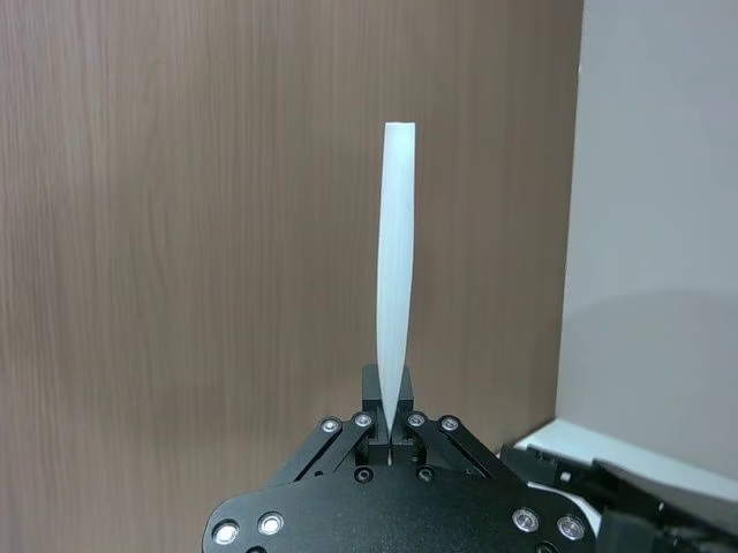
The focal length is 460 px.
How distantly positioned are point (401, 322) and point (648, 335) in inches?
26.71

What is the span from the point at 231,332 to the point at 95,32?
0.237 metres

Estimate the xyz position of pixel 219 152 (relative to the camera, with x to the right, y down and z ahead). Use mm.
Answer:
(-124, -96, 372)

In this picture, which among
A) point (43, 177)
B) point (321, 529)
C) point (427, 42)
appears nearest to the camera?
point (321, 529)

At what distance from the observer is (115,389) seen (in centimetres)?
31.7

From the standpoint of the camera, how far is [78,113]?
1.011ft

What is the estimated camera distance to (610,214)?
717 mm

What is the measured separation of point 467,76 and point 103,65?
1.397 ft

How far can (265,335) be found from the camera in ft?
1.311

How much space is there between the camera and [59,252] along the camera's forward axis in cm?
29.8

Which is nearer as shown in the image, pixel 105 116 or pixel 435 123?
pixel 105 116

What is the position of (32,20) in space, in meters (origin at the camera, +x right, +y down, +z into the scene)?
(-0.215, -0.159, 0.287)

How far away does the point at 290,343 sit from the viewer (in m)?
0.418

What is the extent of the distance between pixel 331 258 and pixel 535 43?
1.629 feet

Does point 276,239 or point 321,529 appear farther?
point 276,239

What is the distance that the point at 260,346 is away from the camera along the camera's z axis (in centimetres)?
39.6

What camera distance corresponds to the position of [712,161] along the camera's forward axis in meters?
0.630

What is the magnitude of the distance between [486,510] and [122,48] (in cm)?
36.3

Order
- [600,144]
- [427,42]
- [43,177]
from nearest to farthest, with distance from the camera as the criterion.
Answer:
[43,177], [427,42], [600,144]

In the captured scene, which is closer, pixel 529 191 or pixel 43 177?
pixel 43 177

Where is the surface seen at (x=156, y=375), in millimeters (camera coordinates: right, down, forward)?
(-159, 78, 335)

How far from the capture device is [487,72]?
0.609m

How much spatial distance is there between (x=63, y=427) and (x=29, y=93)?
0.719 feet
